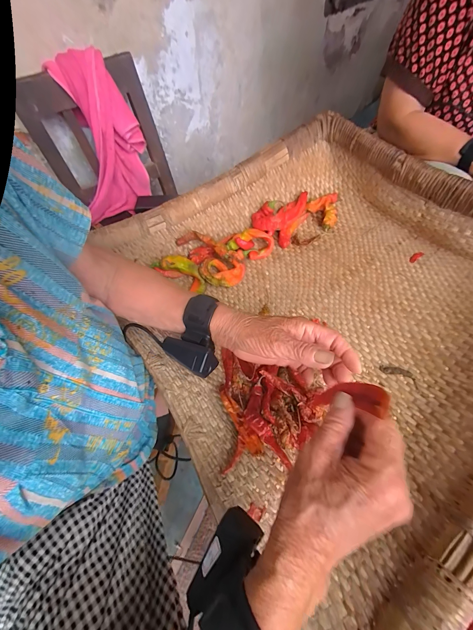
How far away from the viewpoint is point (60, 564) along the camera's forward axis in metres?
0.257

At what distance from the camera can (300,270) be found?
48.5 cm

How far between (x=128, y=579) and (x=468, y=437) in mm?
385

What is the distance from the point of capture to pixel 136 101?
58.0 cm

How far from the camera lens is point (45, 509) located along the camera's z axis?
0.769ft

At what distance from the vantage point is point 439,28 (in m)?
0.440

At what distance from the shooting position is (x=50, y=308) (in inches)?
8.88

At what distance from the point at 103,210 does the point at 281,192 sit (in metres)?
0.435

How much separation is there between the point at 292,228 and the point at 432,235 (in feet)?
0.848

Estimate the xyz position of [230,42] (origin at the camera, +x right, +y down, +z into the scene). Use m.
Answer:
(-0.017, -0.819, 0.774)

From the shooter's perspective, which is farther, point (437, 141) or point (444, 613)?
point (437, 141)

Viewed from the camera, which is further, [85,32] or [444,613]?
[85,32]

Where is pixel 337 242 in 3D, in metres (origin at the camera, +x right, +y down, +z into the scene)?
(0.202, -0.147, 0.519)

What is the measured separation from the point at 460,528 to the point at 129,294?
1.338ft

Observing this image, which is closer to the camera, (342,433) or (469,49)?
(342,433)

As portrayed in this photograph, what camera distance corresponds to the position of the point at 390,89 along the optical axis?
1.694ft

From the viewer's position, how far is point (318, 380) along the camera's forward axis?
371mm

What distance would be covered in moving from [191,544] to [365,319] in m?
0.591

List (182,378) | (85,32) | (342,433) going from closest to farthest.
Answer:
(342,433) < (182,378) < (85,32)

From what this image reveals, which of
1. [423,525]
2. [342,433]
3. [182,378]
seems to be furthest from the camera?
[182,378]

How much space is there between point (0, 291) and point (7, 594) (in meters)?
0.301

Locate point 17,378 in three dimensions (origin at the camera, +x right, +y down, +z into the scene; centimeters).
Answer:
(-16.0, 4.6, 18.8)

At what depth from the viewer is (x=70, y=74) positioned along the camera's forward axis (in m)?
0.488
